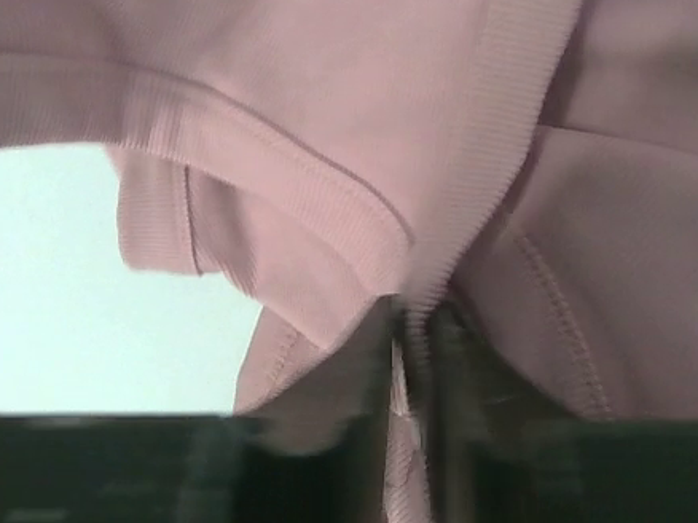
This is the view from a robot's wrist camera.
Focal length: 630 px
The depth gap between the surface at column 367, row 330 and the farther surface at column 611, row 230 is 2 cm.
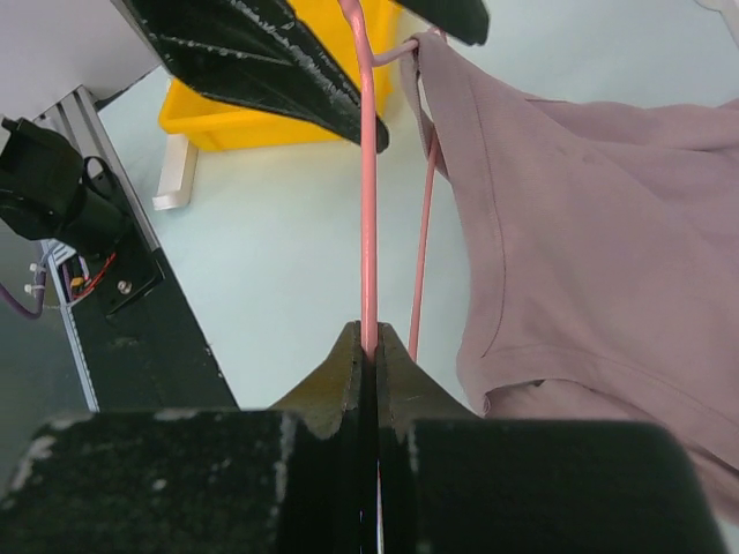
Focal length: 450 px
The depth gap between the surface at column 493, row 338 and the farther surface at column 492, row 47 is 14 cm.
